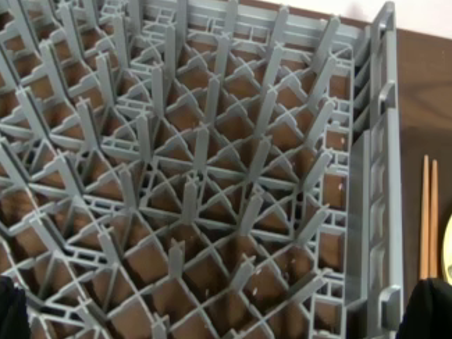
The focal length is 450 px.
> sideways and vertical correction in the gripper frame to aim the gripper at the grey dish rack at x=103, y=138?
left by 4.3 in / down by 4.8 in
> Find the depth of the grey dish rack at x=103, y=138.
18.0 in
